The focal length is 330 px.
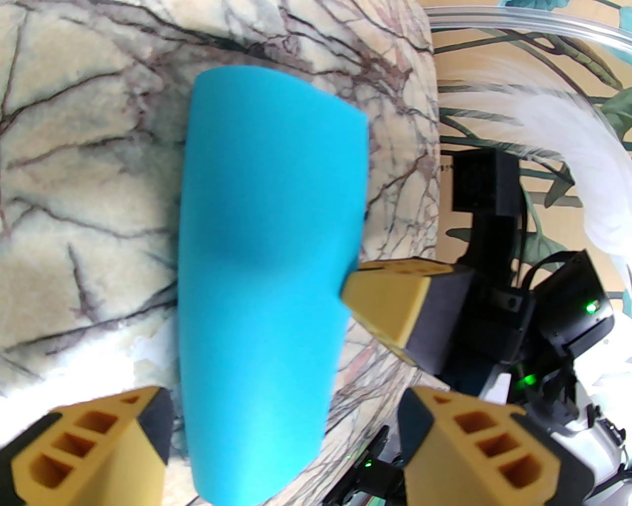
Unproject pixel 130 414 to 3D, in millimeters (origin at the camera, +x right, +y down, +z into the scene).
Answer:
(-40, 44, 68)

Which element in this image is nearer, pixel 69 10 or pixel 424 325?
pixel 69 10

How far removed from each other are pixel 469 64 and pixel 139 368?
0.672 metres

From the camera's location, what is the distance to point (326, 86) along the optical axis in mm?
209

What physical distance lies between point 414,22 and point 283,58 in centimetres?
35.3

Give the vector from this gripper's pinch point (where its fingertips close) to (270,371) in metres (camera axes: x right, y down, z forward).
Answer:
(-0.001, 0.007, 0.037)

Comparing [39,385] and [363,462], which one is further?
[363,462]

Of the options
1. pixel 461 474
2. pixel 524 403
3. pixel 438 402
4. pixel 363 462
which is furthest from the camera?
pixel 363 462

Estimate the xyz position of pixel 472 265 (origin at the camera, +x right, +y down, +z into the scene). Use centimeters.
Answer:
(12.7, 1.5, 19.8)

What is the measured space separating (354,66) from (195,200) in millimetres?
199

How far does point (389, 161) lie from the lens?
0.315 meters

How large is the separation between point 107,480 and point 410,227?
40.5 cm

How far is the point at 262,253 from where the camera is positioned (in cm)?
11.8

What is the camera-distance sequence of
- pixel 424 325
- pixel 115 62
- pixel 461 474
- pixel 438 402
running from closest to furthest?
1. pixel 461 474
2. pixel 438 402
3. pixel 115 62
4. pixel 424 325

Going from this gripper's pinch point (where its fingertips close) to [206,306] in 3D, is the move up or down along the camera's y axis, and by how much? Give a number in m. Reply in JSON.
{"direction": "up", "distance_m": 0.022}

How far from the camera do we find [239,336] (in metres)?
0.121

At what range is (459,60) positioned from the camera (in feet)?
1.600

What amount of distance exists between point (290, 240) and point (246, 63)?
9.7 cm

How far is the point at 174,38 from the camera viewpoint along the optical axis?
0.377 feet

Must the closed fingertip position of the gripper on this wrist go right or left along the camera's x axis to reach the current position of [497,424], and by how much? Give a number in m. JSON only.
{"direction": "right", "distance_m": 0.056}

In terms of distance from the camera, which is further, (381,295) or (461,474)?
(381,295)

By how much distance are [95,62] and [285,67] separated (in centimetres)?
11.4

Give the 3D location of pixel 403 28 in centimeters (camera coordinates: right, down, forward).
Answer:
(15.2, -27.6, 33.4)

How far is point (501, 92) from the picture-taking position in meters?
0.456

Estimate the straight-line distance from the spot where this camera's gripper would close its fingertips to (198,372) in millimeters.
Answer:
46

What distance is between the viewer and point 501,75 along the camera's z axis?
0.446m

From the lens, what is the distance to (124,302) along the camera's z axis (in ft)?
0.387
